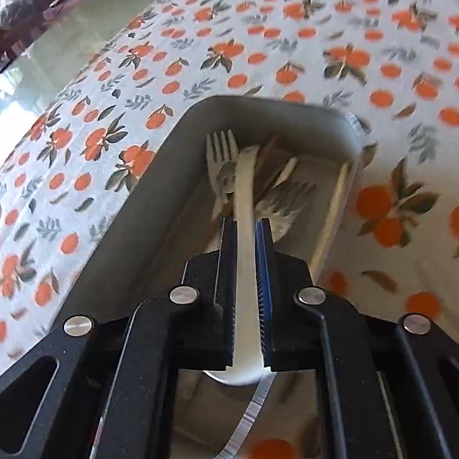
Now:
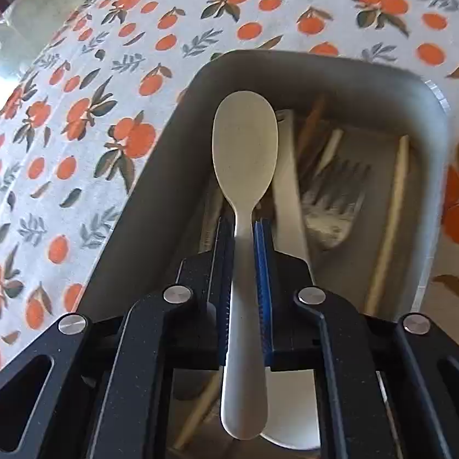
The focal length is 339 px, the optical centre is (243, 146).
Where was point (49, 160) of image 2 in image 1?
[68, 175]
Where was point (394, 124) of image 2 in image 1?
[336, 154]
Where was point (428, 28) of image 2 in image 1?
[384, 77]
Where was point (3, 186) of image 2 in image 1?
[26, 194]
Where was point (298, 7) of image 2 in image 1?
[278, 61]
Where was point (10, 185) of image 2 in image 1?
[32, 193]
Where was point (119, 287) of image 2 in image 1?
[116, 260]
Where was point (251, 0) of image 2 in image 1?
[242, 54]
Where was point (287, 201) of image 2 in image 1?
[244, 204]
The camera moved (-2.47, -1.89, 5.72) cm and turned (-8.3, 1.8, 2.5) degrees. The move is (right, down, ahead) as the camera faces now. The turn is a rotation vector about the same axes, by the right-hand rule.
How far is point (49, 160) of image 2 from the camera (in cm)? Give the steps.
Match in image 1: (68, 175)
Lens distortion: too large to triangulate
Depth: about 25.1 cm
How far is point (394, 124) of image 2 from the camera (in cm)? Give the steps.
Match in image 1: (336, 154)
Lens distortion: too large to triangulate
Depth: about 16.6 cm
